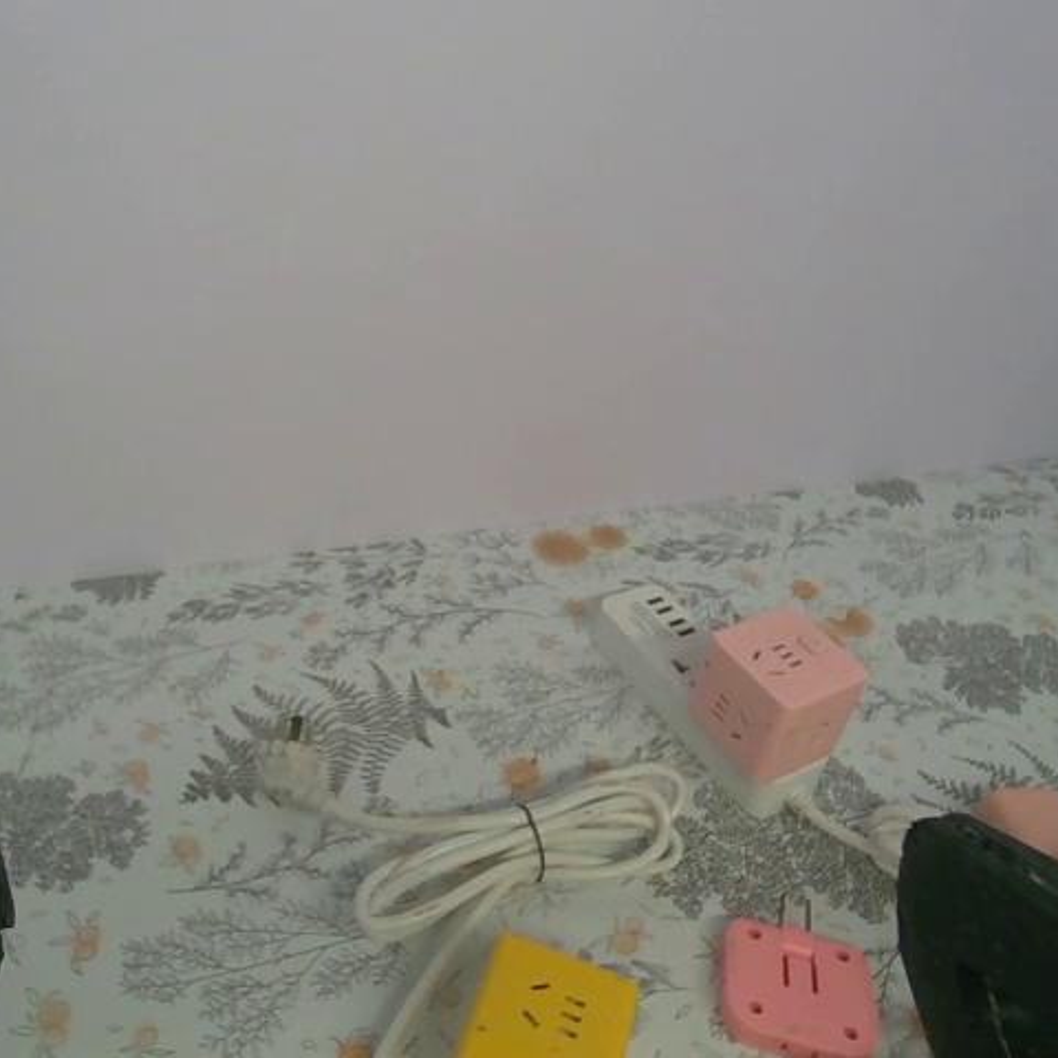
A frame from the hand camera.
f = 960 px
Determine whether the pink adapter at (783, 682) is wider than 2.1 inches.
yep
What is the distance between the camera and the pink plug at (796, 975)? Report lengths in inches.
16.8
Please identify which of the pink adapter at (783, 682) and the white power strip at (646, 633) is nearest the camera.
pink adapter
